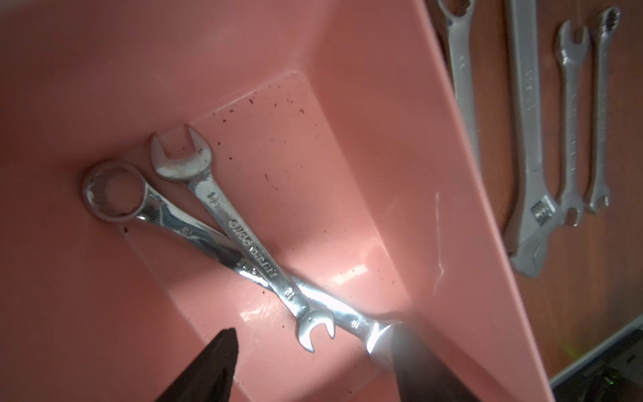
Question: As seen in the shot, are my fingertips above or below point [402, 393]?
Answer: above

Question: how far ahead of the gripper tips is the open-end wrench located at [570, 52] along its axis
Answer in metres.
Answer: approx. 0.167 metres

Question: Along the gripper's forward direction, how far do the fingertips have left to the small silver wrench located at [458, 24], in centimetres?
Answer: approx. 14.1 centimetres

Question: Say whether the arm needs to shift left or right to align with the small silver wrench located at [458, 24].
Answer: right

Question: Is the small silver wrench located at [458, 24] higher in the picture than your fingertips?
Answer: yes

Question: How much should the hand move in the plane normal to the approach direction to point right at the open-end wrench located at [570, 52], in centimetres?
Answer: right: 21.9 centimetres and up: 10.9 centimetres

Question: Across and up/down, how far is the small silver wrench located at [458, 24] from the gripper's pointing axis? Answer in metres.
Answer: right: 0.104 metres and up: 0.123 metres

